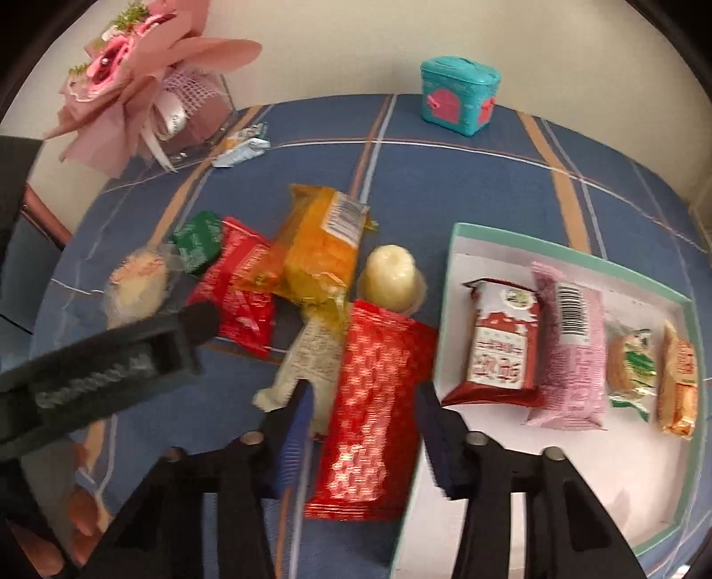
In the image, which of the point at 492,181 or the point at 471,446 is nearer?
the point at 471,446

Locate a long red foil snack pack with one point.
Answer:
(371, 414)

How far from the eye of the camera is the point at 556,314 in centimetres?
13.4

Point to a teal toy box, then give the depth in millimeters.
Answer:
(458,96), 214 millimeters

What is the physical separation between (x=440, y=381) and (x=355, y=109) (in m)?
0.353

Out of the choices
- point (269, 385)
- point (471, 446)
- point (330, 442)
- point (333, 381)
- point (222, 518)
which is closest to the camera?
point (222, 518)

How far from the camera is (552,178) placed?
216 millimetres

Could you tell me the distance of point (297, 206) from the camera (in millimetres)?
169

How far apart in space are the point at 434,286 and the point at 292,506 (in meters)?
0.174

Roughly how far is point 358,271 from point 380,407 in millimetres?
99

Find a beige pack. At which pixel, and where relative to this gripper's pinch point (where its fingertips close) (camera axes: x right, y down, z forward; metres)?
(307, 356), offset (-0.032, -0.011, 0.027)

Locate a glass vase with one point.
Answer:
(213, 117)

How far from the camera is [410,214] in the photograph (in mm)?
210

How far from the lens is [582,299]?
12.8 cm

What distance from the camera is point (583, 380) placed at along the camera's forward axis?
11.2 cm

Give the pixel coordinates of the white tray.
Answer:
[458, 241]

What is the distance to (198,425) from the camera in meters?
0.162

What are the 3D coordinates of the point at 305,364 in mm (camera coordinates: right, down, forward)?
(-32, 30, 155)

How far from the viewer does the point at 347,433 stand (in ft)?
0.424

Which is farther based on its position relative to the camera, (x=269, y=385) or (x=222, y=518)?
(x=269, y=385)

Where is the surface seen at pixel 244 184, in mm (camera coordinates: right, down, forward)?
(-124, -137, 251)

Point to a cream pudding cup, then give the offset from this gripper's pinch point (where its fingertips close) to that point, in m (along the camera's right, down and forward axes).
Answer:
[391,279], offset (0.017, -0.056, 0.027)

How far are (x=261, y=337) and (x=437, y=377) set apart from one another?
0.366 ft
